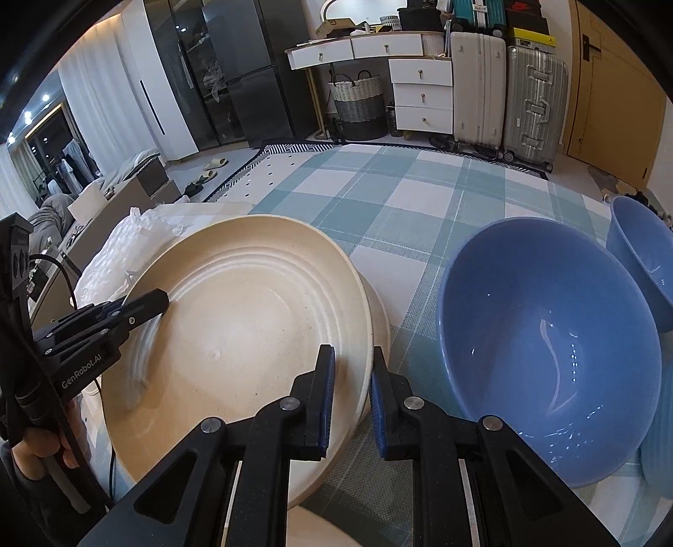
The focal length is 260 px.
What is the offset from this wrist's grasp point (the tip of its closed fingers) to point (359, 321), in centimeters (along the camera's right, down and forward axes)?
(0.4, -2.0, 0.6)

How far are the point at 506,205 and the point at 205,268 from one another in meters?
0.361

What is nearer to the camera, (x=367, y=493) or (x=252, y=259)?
(x=367, y=493)

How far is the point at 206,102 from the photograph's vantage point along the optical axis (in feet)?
6.031

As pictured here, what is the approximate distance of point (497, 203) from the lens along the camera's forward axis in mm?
292

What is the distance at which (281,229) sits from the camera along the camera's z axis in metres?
0.193

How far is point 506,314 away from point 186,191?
7.124 feet

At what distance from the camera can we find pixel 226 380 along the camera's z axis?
15.9cm

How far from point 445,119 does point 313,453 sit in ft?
6.116

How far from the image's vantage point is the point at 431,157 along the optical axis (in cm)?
37.9

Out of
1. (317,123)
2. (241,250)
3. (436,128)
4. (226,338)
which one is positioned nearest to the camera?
(226,338)

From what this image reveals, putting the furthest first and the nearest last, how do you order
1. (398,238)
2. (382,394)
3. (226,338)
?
1. (398,238)
2. (226,338)
3. (382,394)

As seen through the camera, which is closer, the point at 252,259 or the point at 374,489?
the point at 374,489

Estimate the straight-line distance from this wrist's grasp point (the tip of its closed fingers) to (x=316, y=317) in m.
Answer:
0.047

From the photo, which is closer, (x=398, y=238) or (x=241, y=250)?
(x=241, y=250)

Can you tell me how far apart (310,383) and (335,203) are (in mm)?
285

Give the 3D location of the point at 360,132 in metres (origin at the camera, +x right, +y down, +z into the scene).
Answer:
(0.082, -1.182, 1.692)

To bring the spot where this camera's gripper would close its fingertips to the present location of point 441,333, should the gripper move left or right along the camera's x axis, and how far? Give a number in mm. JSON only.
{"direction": "right", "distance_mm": 41}

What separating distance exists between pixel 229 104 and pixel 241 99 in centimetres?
30.5

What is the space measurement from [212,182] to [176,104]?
4.791 ft

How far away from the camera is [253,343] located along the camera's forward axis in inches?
6.65

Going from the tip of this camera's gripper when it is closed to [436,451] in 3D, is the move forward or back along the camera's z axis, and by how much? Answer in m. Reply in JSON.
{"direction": "back", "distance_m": 0.075}

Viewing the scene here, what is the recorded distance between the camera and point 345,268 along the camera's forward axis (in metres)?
0.152

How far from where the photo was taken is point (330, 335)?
154mm

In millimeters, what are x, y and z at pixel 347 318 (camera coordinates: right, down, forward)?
(-1, 17, 151)

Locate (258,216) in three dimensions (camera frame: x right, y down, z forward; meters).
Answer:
(-0.074, -0.060, 0.196)

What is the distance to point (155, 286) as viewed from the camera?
18.4cm
